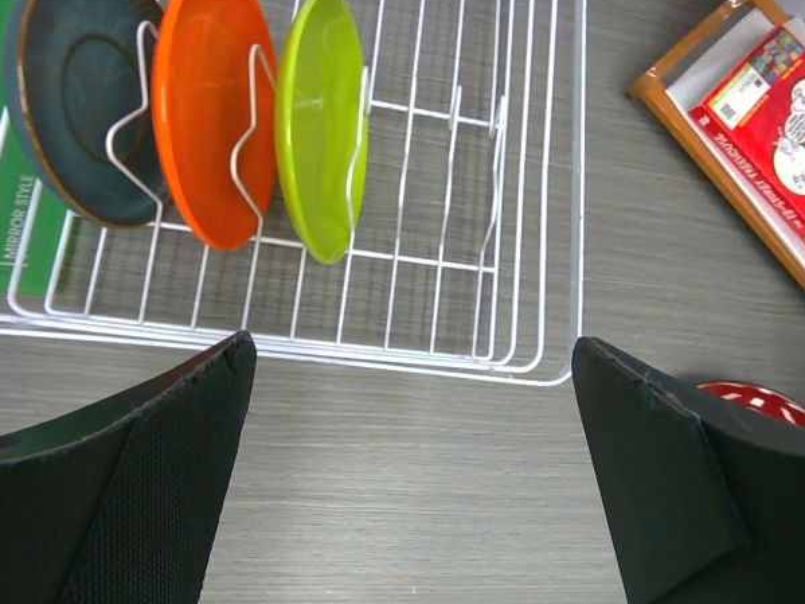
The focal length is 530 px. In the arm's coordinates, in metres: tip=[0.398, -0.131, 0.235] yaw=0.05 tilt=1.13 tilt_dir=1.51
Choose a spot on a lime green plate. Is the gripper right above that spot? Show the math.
Lime green plate: at (317, 96)
Where the gripper would land: (347, 385)
Error right in the picture ~ -0.031 m
Error up in the picture ~ 0.146 m
Picture right, in the arm's axes = (cos(yaw), sin(yaw)) = (cos(0.05), sin(0.05)) = (0.999, 0.050)
Picture up, in the arm's axes = (-sin(yaw), cos(yaw)) = (-0.050, 0.999)
Move = error right * picture right + error up * picture up = -0.031 * (0.999, 0.050) + 0.146 * (-0.050, 0.999) = (-0.038, 0.144) m
New position = tip + move = (0.398, -0.131) + (-0.038, 0.144) = (0.360, 0.013) m
Distance to move = sqrt((-0.038)**2 + 0.144**2) = 0.149 m
Lined up (within 0.02 m)? 0.149 >= 0.02, so no
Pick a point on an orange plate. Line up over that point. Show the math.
Orange plate: at (213, 22)
Where the gripper would land: (347, 385)
Error right in the picture ~ -0.085 m
Error up in the picture ~ 0.176 m
Picture right, in the arm's axes = (cos(yaw), sin(yaw)) = (cos(0.05), sin(0.05)) = (0.999, 0.050)
Picture up, in the arm's axes = (-sin(yaw), cos(yaw)) = (-0.050, 0.999)
Move = error right * picture right + error up * picture up = -0.085 * (0.999, 0.050) + 0.176 * (-0.050, 0.999) = (-0.094, 0.172) m
New position = tip + move = (0.398, -0.131) + (-0.094, 0.172) = (0.304, 0.041) m
Distance to move = sqrt((-0.094)**2 + 0.172**2) = 0.196 m
Lined up already (within 0.02 m)? 0.196 >= 0.02, so no
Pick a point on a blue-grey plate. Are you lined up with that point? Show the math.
Blue-grey plate: at (70, 45)
Where the gripper would land: (347, 385)
Error right in the picture ~ -0.151 m
Error up in the picture ~ 0.160 m
Picture right, in the arm's axes = (cos(yaw), sin(yaw)) = (cos(0.05), sin(0.05)) = (0.999, 0.050)
Picture up, in the arm's axes = (-sin(yaw), cos(yaw)) = (-0.050, 0.999)
Move = error right * picture right + error up * picture up = -0.151 * (0.999, 0.050) + 0.160 * (-0.050, 0.999) = (-0.159, 0.152) m
New position = tip + move = (0.398, -0.131) + (-0.159, 0.152) = (0.239, 0.021) m
Distance to move = sqrt((-0.159)**2 + 0.152**2) = 0.220 m
Lined up (within 0.02 m)? 0.220 >= 0.02, so no
